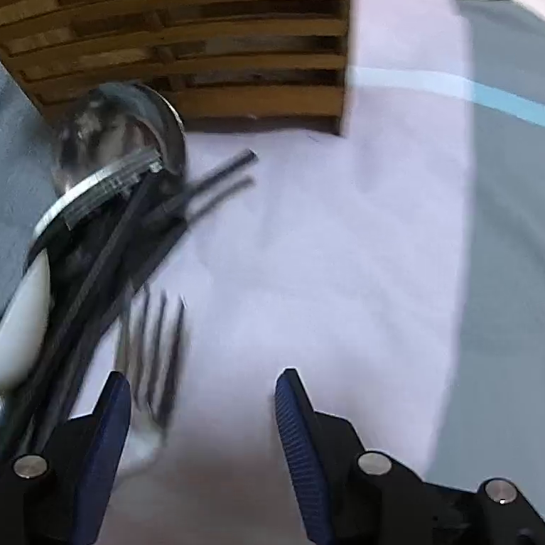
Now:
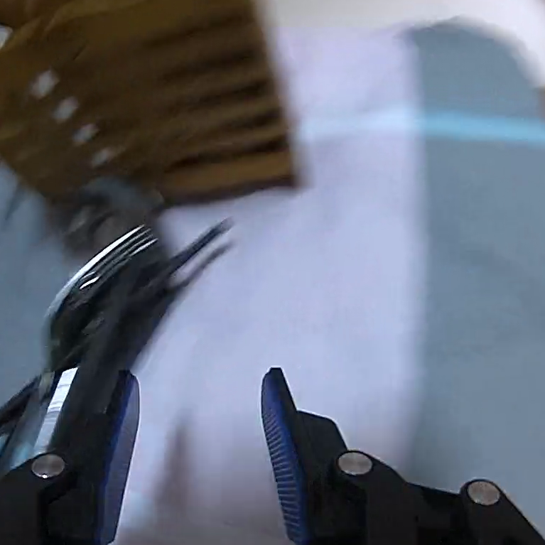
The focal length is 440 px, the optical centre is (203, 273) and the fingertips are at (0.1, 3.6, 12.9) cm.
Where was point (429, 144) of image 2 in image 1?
[478, 117]
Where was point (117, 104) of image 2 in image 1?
out of view
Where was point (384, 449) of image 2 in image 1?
[404, 438]
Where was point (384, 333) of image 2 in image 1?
[417, 309]
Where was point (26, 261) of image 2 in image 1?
[8, 173]
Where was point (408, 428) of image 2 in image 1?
[433, 418]
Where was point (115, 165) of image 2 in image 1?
[132, 71]
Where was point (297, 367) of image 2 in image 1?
[319, 333]
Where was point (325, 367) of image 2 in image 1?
[349, 337]
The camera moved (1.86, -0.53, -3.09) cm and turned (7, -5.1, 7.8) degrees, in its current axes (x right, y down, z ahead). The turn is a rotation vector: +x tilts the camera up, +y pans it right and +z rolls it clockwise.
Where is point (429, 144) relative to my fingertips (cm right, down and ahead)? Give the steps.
Same point in image 1: (478, 117)
Lens distortion: too large to triangulate
Estimated depth ≈ 18.9 cm
Right of the camera ≈ 11.1 cm
Down from the camera ≈ -6.4 cm
From the fingertips = (right, down, depth) − fingertips = (11.1, -6.4, 18.9) − (0.1, 3.6, 12.9) = (11.0, -10.0, 6.0) cm
Is that point where the fingertips would close? no
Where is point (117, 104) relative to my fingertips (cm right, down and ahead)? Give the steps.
Same point in image 1: out of view, so can't triangulate
Estimated depth ≈ 15.9 cm
Right of the camera ≈ -3.3 cm
Down from the camera ≈ -6.5 cm
From the fingertips = (right, down, depth) − fingertips = (-3.3, -6.5, 15.9) − (0.1, 3.6, 12.9) = (-3.4, -10.1, 3.0) cm
Is that point where the fingertips would close? no
